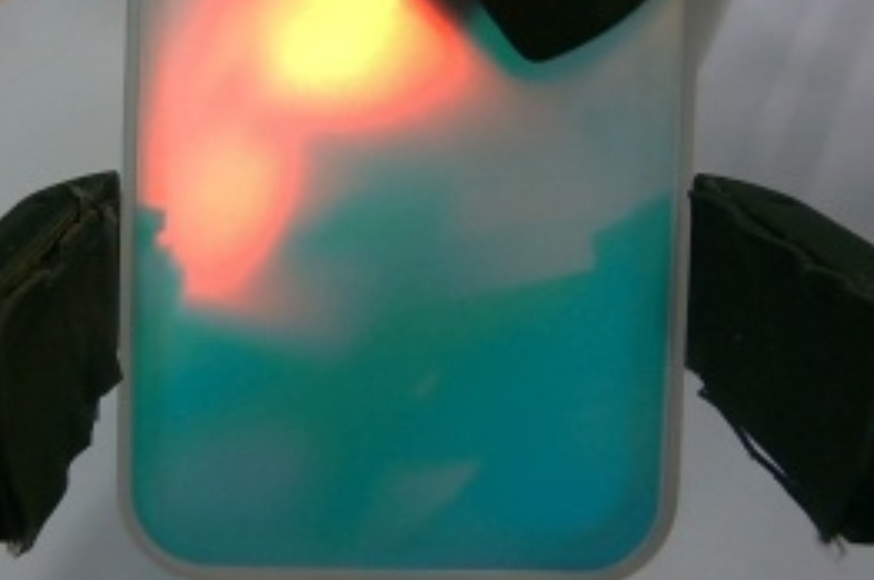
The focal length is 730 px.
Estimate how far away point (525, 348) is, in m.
0.083
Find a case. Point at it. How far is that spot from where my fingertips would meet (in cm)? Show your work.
Where the fingertips would meet: at (398, 206), depth ≈ 11.2 cm
Case: at (395, 395), depth ≈ 8.2 cm
Forward = object depth - fingertip depth = 8.2 - 11.2 = -3.0 cm
Right of the fingertips ≈ -0.3 cm
Down from the fingertips ≈ 2.1 cm
Straight-line distance = √(forward² + right² + down²) = √((-3.0)² + (-0.3)² + 2.1²) = 3.7 cm
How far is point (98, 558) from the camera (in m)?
0.217
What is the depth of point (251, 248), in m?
0.083
